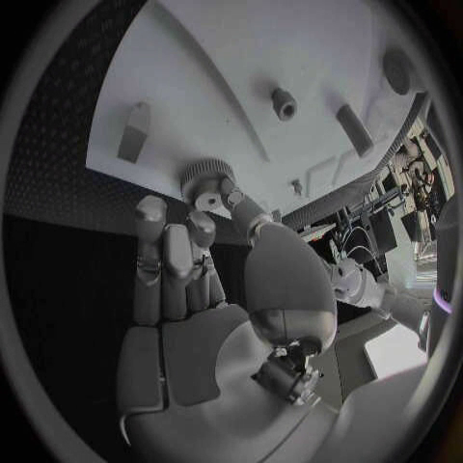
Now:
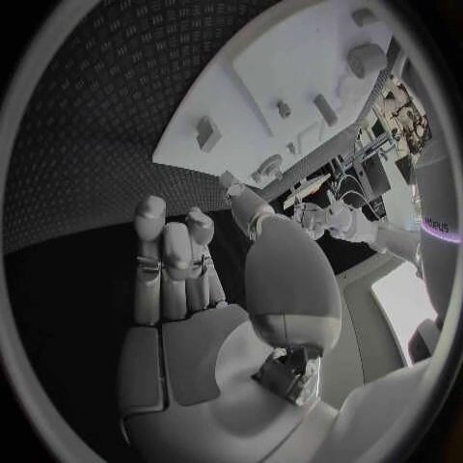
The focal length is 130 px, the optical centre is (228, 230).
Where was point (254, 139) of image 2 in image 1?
[239, 160]
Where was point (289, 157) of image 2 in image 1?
[293, 198]
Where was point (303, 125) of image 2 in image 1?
[315, 157]
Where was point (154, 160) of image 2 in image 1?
[90, 165]
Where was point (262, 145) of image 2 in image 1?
[254, 172]
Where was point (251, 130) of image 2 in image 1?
[232, 144]
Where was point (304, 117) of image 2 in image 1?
[318, 140]
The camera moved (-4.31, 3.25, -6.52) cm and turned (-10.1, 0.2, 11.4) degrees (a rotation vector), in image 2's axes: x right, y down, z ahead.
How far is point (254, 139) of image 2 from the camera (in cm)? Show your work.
Same point in image 1: (239, 160)
Lens distortion: too large to triangulate
Depth by eye ≈ 17.9 cm
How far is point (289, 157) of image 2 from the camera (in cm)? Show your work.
Same point in image 1: (293, 198)
Lens distortion: too large to triangulate
Depth by eye ≈ 30.4 cm
